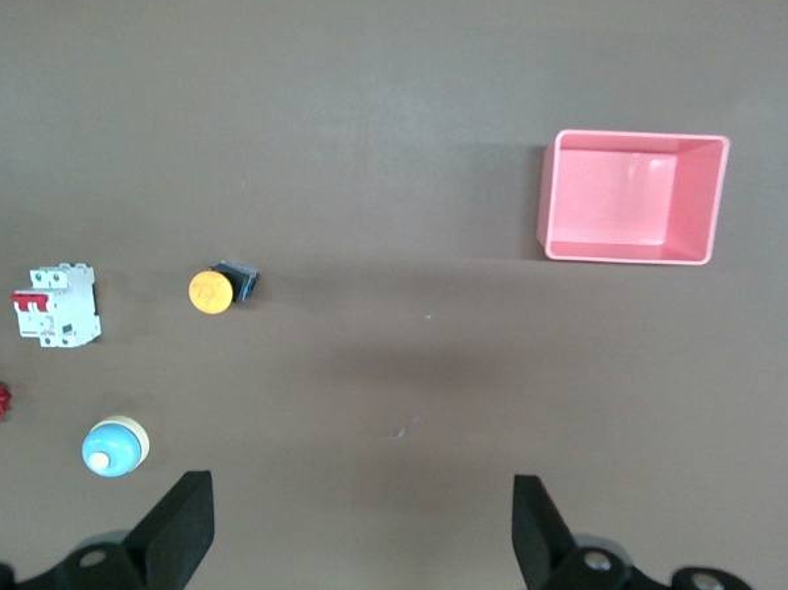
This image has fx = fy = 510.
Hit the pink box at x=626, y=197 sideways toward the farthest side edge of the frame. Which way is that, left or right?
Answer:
left
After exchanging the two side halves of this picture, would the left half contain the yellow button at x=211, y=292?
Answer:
no
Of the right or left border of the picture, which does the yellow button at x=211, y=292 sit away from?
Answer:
right
